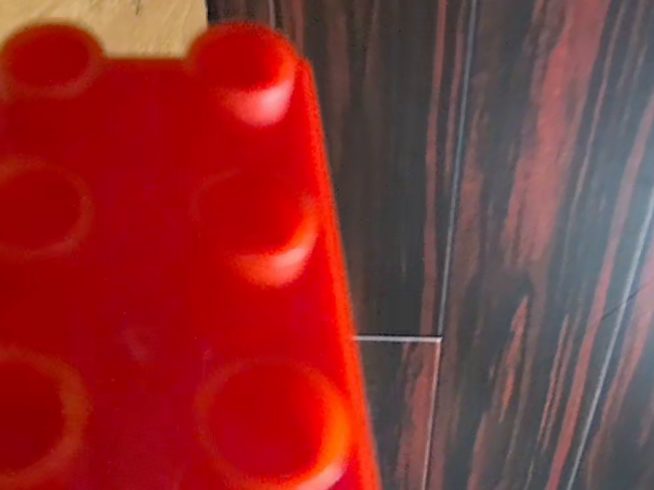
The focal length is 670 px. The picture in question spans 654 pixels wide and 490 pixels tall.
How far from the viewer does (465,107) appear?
0.468 m

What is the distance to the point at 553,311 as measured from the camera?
53.0 cm

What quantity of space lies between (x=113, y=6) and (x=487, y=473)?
47.7 cm

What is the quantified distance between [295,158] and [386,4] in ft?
1.265

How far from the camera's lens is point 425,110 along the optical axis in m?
0.469

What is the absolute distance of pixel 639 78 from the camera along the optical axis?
464 millimetres

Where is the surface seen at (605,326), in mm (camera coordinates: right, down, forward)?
(177, 58, 535)

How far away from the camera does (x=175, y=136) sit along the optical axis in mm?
72

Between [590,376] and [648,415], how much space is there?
55 millimetres

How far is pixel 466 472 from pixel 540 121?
0.275m

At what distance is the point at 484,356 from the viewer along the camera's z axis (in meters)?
0.549

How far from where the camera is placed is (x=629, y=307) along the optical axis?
52.9cm

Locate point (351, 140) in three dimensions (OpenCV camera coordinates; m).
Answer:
(0.009, -0.059, 0.475)

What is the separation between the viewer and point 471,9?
0.445 metres

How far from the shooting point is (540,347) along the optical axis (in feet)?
1.786

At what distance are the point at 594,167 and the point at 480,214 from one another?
63 millimetres

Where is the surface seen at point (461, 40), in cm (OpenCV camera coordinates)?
(6.6, -10.3, 45.2)
